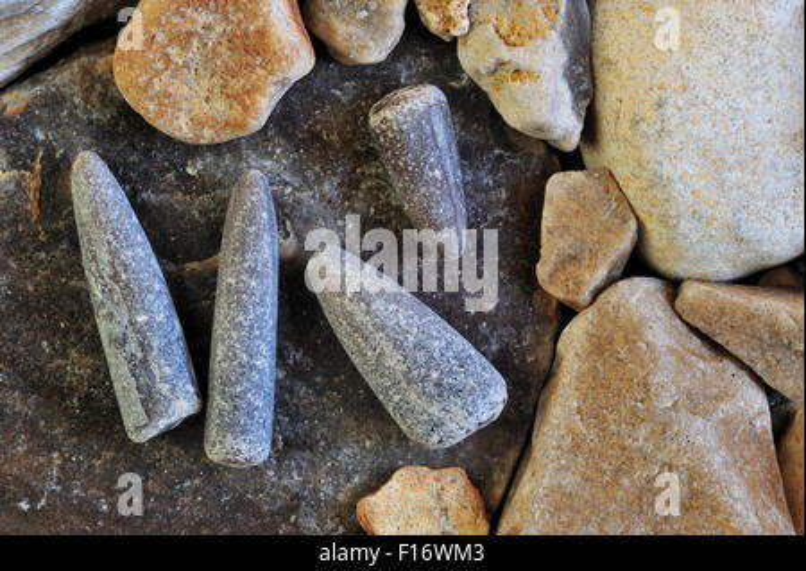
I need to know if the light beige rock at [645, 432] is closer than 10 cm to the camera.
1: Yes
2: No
2
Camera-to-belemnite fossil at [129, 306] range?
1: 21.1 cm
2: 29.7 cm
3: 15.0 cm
1
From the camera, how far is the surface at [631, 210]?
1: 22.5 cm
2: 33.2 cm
1
